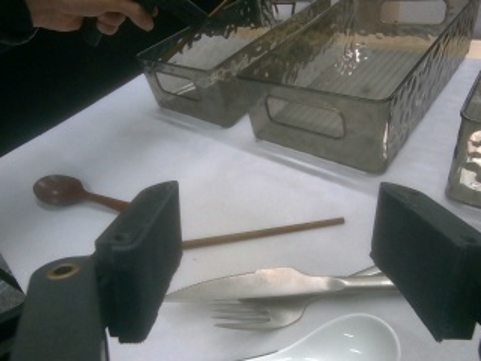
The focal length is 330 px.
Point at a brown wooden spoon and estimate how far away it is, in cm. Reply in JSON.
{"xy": [59, 190], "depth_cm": 35.1}
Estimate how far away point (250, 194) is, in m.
0.309
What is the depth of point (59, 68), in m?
1.043
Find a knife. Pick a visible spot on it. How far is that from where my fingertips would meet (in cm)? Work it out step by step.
Where the fingertips would meet: at (273, 199), depth ≈ 11.2 cm
Knife: at (271, 282), depth ≈ 22.1 cm
Forward = object depth - fingertip depth = 22.1 - 11.2 = 10.9 cm
Right of the fingertips ≈ 0.7 cm
Down from the fingertips ≈ 6.2 cm
Distance = √(forward² + right² + down²) = √(10.9² + 0.7² + 6.2²) = 12.6 cm
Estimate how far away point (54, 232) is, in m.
0.333
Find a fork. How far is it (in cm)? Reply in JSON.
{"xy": [260, 313], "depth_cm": 21.9}
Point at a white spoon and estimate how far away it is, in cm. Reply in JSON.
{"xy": [355, 337], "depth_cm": 18.6}
